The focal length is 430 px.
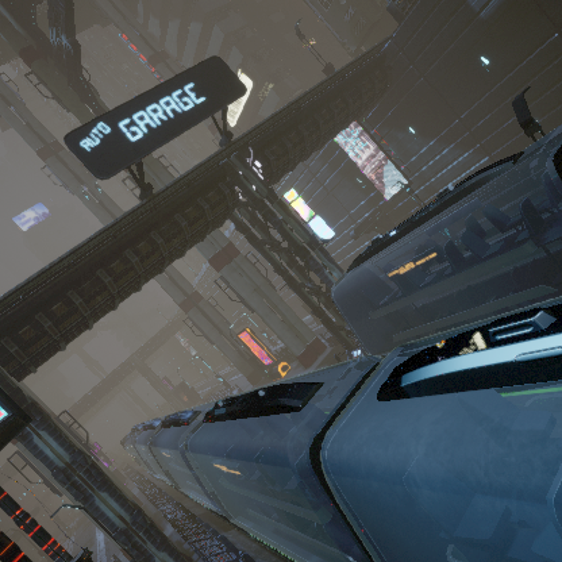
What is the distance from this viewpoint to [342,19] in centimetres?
3961

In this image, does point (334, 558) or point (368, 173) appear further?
point (368, 173)

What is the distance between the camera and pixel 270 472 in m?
7.88

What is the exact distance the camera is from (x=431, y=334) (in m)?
14.8

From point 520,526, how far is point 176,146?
77.2 metres

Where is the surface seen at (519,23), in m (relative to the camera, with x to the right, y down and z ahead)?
(11.31, -12.10, 22.28)

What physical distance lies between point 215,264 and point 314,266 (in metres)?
10.5

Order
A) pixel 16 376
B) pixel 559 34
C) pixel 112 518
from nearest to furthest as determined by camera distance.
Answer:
pixel 112 518
pixel 16 376
pixel 559 34

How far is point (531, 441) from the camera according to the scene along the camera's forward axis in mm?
4487

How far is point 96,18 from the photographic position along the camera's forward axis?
5124 centimetres

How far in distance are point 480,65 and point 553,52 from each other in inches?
135

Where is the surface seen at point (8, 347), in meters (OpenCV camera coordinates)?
(-9.28, 2.32, 14.24)

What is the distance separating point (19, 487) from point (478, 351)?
296 ft

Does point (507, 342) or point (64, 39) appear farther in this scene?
point (64, 39)

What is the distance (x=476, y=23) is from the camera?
23228 millimetres

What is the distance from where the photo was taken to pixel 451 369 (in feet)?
11.9

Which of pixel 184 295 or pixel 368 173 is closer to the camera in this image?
pixel 368 173

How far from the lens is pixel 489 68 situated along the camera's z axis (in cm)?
2416

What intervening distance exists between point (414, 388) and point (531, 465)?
6.36 ft

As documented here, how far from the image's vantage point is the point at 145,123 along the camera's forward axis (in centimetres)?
1656

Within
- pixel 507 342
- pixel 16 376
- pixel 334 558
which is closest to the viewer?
pixel 507 342

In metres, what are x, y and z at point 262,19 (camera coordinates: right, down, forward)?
(-2.22, -29.67, 52.66)

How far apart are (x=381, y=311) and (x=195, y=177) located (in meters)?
11.0
